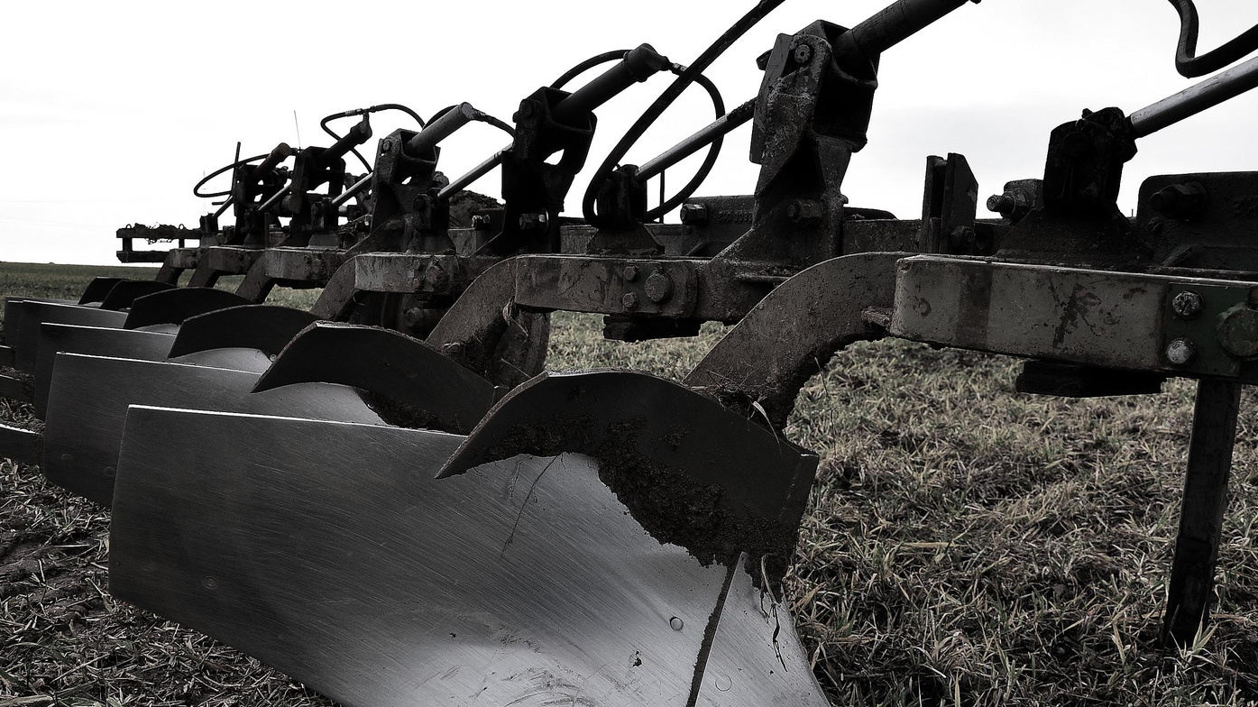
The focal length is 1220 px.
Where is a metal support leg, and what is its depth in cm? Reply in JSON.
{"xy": [1201, 509], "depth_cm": 171.0}
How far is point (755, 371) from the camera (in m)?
1.54
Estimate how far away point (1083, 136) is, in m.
1.41
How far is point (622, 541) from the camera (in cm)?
147.6
